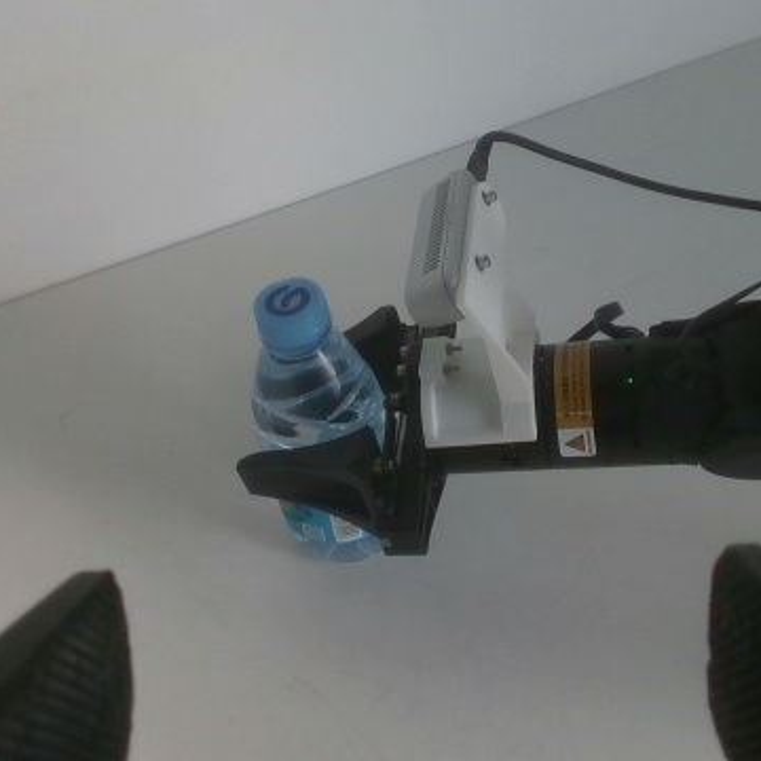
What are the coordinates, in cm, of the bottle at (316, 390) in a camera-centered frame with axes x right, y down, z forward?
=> (-3.5, 0.4, 41.4)
